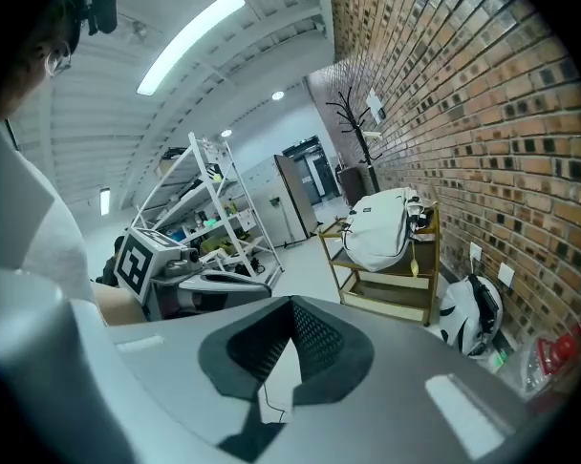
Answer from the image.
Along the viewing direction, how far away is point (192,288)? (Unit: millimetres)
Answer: 130 millimetres.
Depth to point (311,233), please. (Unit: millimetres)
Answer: 3063 millimetres.
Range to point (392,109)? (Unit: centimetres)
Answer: 78.5 centimetres.
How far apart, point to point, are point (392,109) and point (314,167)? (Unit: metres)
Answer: 5.207 metres.
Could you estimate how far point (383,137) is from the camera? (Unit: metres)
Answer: 1.186 metres.
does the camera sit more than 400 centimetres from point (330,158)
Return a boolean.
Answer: True
